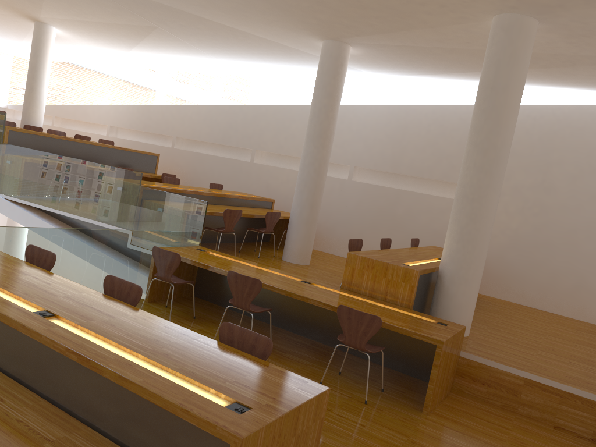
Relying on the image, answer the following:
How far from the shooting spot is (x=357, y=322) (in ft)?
13.4

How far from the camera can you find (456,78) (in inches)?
318

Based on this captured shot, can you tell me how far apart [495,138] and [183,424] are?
4043 mm

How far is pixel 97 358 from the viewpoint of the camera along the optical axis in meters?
2.48

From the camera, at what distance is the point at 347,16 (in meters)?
6.17

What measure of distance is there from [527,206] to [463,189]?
3212 millimetres

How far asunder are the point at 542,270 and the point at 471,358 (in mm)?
3729

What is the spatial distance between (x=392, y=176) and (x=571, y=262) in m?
3.14

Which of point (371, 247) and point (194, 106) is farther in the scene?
point (194, 106)

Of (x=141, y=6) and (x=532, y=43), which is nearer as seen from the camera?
(x=532, y=43)

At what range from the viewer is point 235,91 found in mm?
10748

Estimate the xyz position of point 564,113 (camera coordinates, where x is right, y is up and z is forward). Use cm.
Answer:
(390, 161, 755)

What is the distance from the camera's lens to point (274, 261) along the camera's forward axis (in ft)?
24.7

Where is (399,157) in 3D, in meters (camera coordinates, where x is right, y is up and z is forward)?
(1.73, 1.13, 8.80)

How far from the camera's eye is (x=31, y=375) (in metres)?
2.70

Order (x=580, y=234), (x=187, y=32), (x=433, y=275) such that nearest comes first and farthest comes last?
(x=433, y=275) < (x=580, y=234) < (x=187, y=32)

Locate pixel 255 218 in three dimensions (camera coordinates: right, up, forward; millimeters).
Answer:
(-741, 86, 8938)

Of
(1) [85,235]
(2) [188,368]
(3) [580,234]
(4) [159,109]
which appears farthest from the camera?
(4) [159,109]

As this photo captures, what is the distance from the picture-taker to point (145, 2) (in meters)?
7.89

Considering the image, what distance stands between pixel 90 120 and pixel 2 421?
11711 mm

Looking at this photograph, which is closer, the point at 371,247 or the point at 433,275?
the point at 433,275

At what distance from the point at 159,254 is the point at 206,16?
445 cm

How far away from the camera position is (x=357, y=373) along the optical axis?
464 cm
